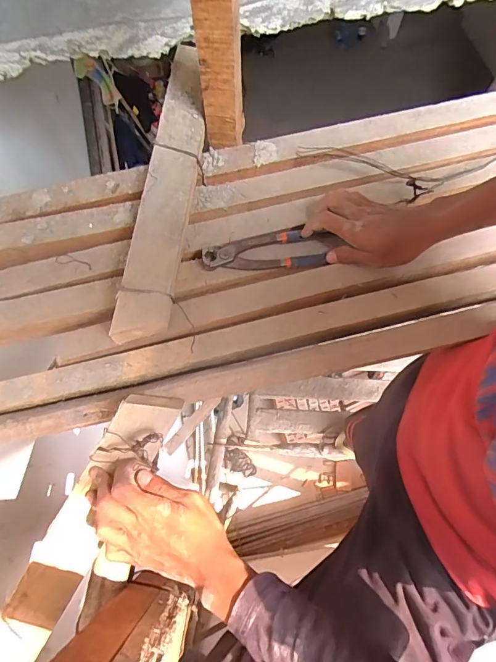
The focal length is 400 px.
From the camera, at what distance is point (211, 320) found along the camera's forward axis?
46.3 centimetres

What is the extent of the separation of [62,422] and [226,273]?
0.25 meters

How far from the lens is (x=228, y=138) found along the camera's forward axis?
1.728 ft

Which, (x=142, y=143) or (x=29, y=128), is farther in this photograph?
(x=142, y=143)

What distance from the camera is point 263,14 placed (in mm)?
625

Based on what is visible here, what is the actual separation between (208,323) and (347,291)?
169 millimetres

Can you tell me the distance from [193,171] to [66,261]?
188 millimetres

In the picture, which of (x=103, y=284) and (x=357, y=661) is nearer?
(x=357, y=661)

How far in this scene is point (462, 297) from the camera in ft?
1.52

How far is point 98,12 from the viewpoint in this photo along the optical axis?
0.57 meters

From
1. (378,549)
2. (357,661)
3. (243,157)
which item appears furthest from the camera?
(243,157)

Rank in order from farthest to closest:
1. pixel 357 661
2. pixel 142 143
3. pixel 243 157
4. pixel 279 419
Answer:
1. pixel 142 143
2. pixel 279 419
3. pixel 243 157
4. pixel 357 661

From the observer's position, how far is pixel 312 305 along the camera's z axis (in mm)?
471

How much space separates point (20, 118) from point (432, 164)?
53.43 inches

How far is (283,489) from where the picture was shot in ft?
8.96

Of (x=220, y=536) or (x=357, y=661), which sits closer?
(x=357, y=661)

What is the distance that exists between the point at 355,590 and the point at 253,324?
298mm

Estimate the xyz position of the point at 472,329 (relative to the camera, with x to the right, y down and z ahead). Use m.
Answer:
(0.256, -0.002, 0.450)

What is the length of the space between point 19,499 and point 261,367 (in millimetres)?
500

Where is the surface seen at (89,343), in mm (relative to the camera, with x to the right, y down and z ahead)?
(-182, 14, 455)

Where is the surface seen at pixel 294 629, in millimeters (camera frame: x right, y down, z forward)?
(36, 230, 304)

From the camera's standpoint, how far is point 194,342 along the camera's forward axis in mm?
451

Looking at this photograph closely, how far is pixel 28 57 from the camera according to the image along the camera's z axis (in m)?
0.61
